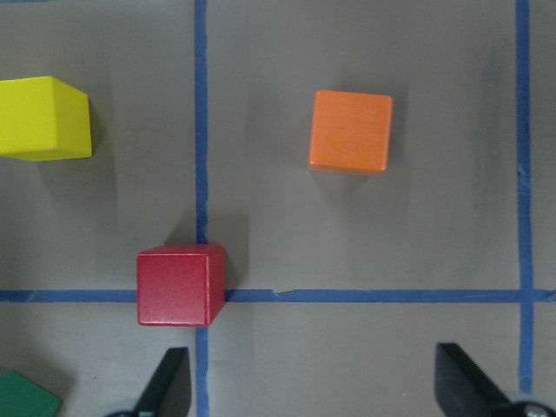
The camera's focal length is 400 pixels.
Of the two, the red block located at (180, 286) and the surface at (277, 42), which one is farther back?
It's the surface at (277, 42).
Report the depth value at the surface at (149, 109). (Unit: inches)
It's roughly 11.4 inches from the lens.
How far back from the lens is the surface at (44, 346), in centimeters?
The surface at (44, 346) sits about 30.1 centimeters away.
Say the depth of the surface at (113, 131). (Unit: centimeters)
Maybe 29.1 centimeters.
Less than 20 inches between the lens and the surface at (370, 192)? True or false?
true
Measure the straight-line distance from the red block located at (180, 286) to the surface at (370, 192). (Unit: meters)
Roughly 0.143 meters.
